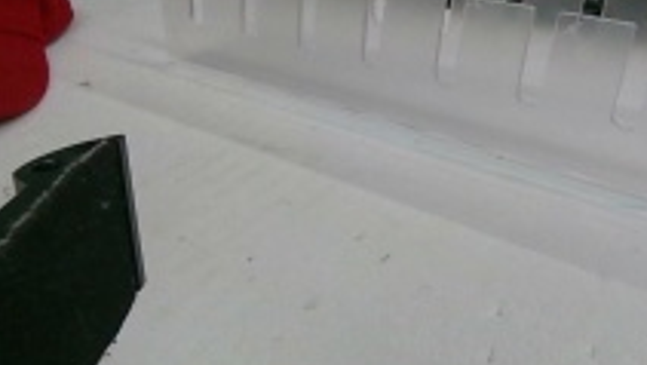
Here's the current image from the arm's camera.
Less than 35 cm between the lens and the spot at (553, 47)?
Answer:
Yes
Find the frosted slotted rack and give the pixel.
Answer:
(449, 59)
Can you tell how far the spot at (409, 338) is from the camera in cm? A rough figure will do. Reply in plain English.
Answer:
The z-distance from the camera to the spot at (409, 338) is 19 cm.
